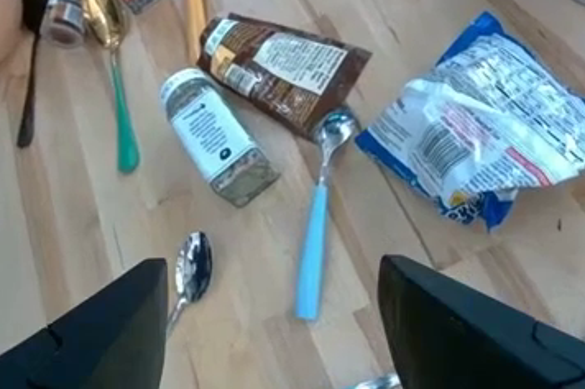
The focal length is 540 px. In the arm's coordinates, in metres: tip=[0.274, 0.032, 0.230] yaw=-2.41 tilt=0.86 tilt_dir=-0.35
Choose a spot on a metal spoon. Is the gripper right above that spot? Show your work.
Metal spoon: pixel (337, 130)
Going straight down, the gripper lands at: (455, 363)
Gap right in the picture ≈ -0.055 m
Gap up in the picture ≈ 0.158 m
Picture right, in the arm's axes = (cos(yaw), sin(yaw)) = (cos(-2.41), sin(-2.41)) = (-0.744, -0.668)
Picture up, in the arm's axes = (-sin(yaw), cos(yaw)) = (0.668, -0.744)
Move = gap right × picture right + gap up × picture up = -0.055 × (-0.744, -0.668) + 0.158 × (0.668, -0.744) = (0.146, -0.081) m
New position = tip + move = (0.274, 0.032) + (0.146, -0.081) = (0.420, -0.049) m
Length of the move = √(0.146² + (-0.081)²) = 0.167 m
Lined up (within 0.02 m)? 0.167 ≥ 0.02, so no
